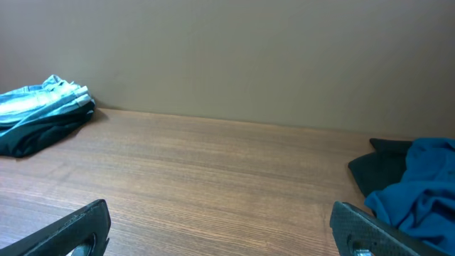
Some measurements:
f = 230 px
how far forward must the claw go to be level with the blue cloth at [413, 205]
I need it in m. 0.138
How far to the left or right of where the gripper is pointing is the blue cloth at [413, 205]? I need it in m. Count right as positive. +0.223
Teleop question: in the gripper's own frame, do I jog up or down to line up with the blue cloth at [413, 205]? down
